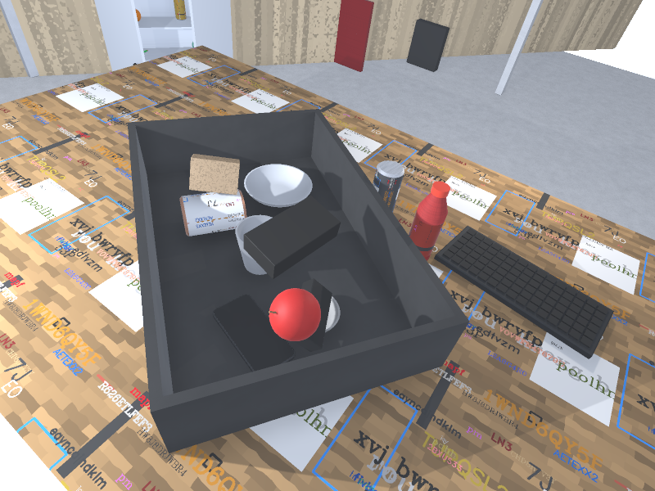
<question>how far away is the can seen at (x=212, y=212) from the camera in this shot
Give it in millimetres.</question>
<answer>730</answer>
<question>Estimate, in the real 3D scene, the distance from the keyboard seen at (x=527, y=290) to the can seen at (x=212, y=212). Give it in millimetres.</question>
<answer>585</answer>
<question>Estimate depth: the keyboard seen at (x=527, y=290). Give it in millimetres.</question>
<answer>747</answer>
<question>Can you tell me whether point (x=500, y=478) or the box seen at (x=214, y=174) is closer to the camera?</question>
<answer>point (x=500, y=478)</answer>
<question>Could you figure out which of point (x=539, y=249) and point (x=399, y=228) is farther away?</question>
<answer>point (x=539, y=249)</answer>
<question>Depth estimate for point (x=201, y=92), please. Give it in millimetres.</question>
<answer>1180</answer>
